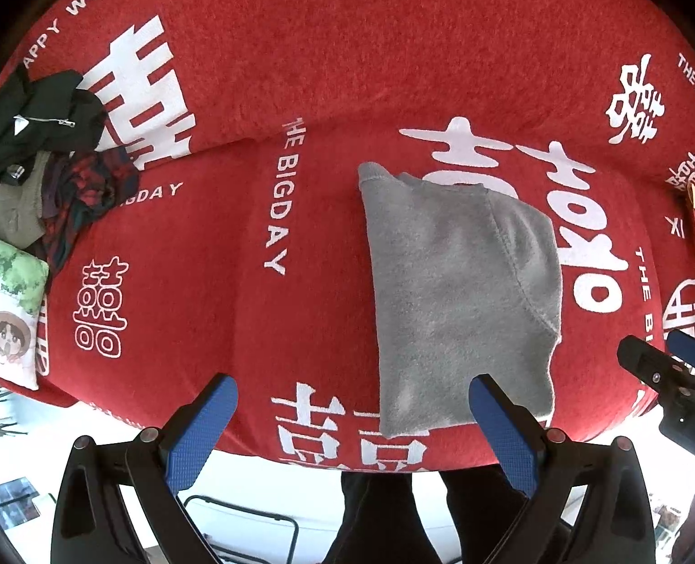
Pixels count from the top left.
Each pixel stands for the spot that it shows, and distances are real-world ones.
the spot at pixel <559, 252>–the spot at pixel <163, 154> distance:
0.683 m.
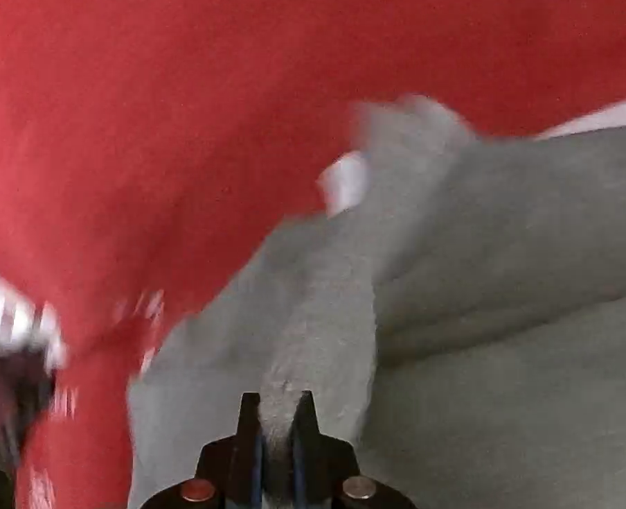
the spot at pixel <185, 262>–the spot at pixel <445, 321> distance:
0.194 m.
